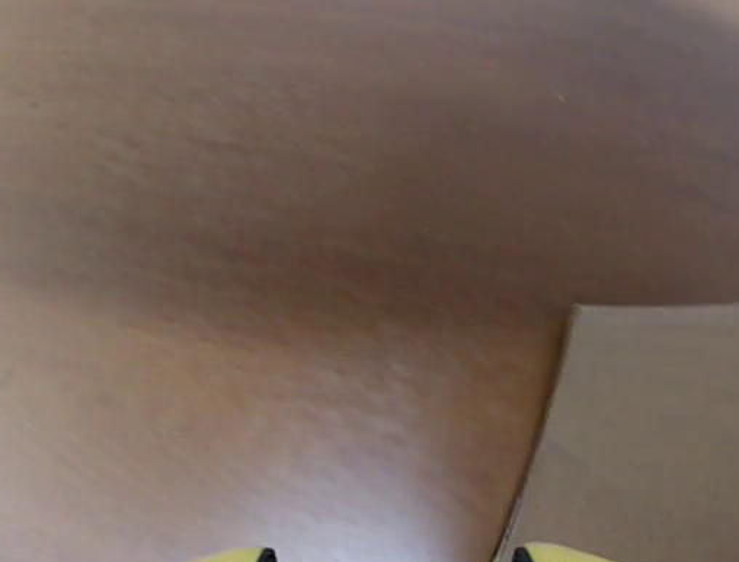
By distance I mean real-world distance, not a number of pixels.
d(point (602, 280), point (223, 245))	0.128 m
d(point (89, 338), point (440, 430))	0.121 m
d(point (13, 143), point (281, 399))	0.137 m
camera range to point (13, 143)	0.195 m
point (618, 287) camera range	0.200 m
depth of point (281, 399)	0.192 m
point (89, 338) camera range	0.191 m
